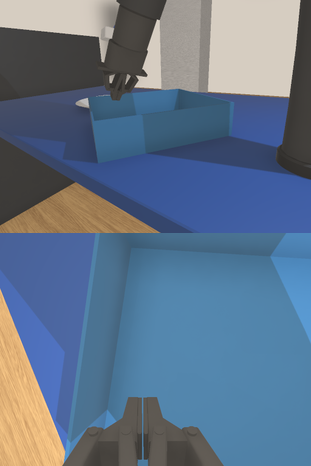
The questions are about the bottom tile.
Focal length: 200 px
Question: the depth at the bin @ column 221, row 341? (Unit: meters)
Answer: approximately 0.197 meters

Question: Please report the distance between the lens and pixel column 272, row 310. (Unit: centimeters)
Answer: approximately 19.1 centimeters

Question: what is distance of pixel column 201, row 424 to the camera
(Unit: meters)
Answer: approximately 0.202 meters

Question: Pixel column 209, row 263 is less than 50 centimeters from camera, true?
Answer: yes

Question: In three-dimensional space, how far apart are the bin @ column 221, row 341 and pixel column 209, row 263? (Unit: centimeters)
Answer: approximately 7.7 centimeters

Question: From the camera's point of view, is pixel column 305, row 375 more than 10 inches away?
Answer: no

